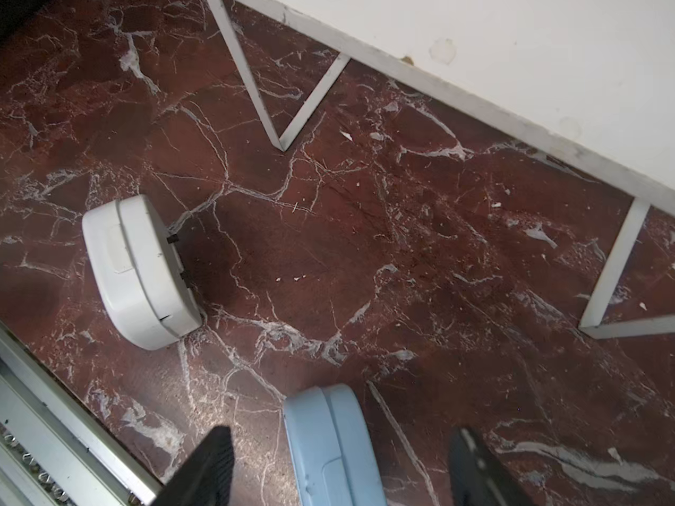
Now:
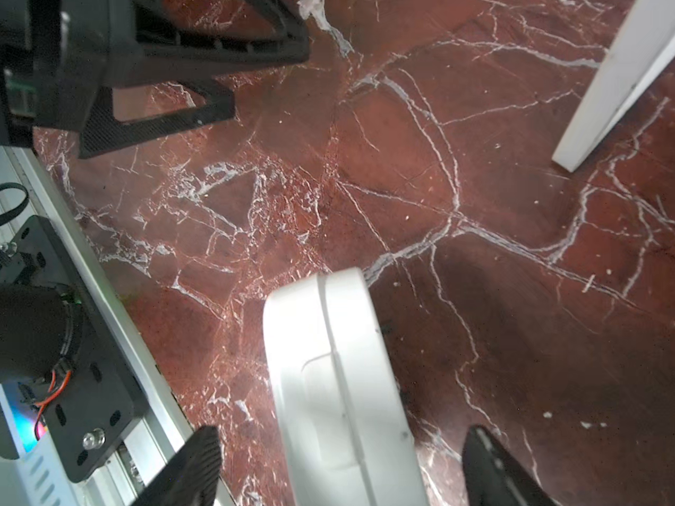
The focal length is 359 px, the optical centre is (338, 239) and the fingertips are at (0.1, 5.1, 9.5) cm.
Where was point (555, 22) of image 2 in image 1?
[274, 75]
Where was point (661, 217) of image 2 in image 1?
[325, 169]
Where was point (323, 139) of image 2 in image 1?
[141, 146]
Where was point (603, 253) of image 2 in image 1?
[300, 191]
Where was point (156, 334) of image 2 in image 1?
[6, 304]
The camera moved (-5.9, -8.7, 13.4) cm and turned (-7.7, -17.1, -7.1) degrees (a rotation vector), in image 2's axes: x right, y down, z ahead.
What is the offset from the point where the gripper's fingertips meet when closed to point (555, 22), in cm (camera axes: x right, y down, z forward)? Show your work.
Match in image 1: (274, 75)
Lens distortion: small
Corrected for the turn = (274, 75) rotated by (7.7, 17.1, 7.1) degrees = (407, 12)
Disparity in x = 407 - 555 = -148 px
Pixels from centre = 407 - 338 = 69 px
Depth = (focal length · move right - pixels from centre · move ahead) / disparity = (359 · (-5.9) - 69 · 13.4) / (-148) = (-2118.1 - 924.6) / (-148) = -3042.7 / (-148) = 20.6 cm
Right of the camera ≈ 12.5 cm
Down from the camera ≈ -11.7 cm
From the fingertips = (right, down, depth) - fingertips = (12.5, -11.7, 20.6) - (0.1, 5.1, 9.5) = (12.4, -16.8, 11.1) cm
Between the fingers? no
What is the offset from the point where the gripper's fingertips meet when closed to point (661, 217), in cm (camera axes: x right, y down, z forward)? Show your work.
Match in image 1: (325, 169)
Lens distortion: small
Corrected for the turn = (325, 169) rotated by (7.7, 17.1, 7.1) degrees = (449, 119)
Disparity in x = 449 - 661 = -212 px
Pixels from centre = 449 - 338 = 111 px
Depth = (focal length · move right - pixels from centre · move ahead) / disparity = (359 · (-5.9) - 111 · 13.4) / (-212) = (-2118.1 - 1487.4) / (-212) = -3605.5 / (-212) = 17.0 cm
Right of the camera = (x - centre x) · depth / focal length = (661 - 338) · 17.0 / 359 = 15.3 cm
Down from the camera = (y - centre y) · depth / focal length = (217 - 239) · 17.0 / 359 = -1.0 cm
From the fingertips = (right, down, depth) - fingertips = (15.3, -1.0, 17.0) - (0.1, 5.1, 9.5) = (15.2, -6.1, 7.5) cm
Between the fingers? no
